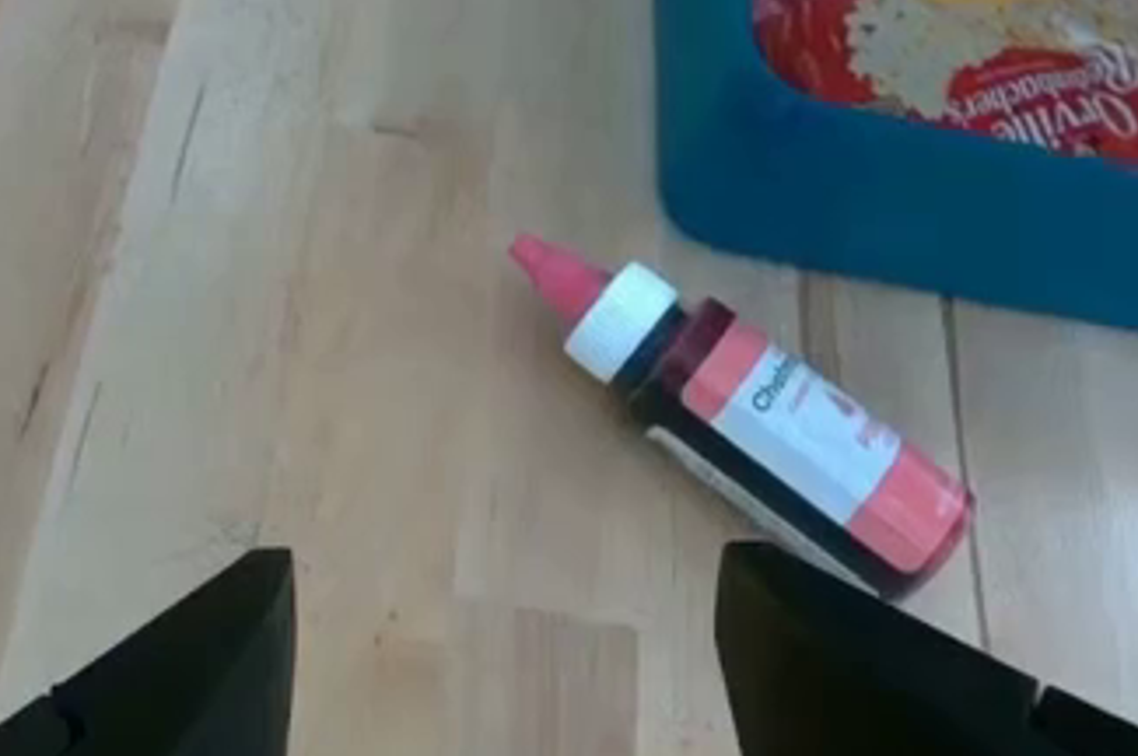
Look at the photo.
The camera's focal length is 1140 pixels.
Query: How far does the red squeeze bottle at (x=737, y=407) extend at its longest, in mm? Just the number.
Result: 119
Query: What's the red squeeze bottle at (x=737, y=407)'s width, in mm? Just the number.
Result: 33
